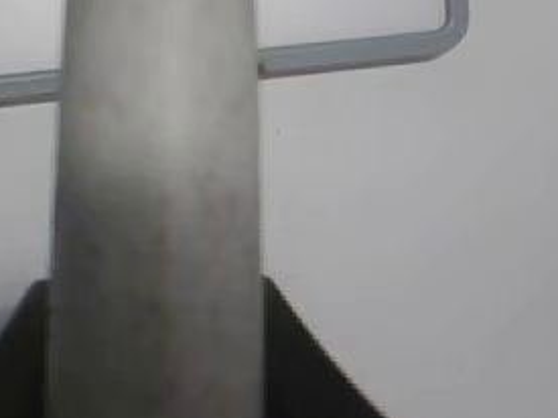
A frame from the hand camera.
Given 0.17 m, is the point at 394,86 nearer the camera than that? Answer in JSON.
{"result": false}
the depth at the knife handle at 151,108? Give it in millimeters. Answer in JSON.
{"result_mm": 78}
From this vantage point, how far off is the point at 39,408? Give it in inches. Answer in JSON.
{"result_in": 3.4}
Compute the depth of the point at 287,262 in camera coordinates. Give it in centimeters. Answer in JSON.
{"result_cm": 33.4}
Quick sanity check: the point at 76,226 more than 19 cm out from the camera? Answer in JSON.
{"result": false}
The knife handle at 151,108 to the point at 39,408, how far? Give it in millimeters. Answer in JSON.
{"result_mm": 30}
